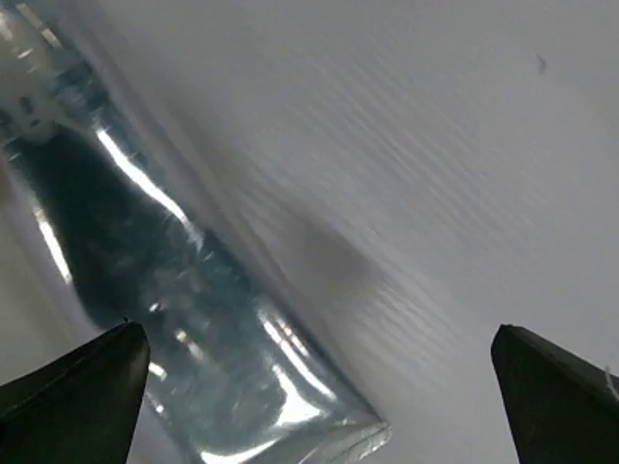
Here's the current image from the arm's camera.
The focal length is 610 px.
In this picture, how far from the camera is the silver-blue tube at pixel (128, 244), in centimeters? 17.9 centimeters
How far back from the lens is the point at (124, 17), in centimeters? 17.8 centimeters
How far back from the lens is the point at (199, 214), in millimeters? 185 millimeters
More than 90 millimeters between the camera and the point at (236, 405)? yes
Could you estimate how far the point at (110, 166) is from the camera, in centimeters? 17.7 centimeters
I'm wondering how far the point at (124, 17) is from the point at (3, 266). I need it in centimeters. 7.9 centimeters
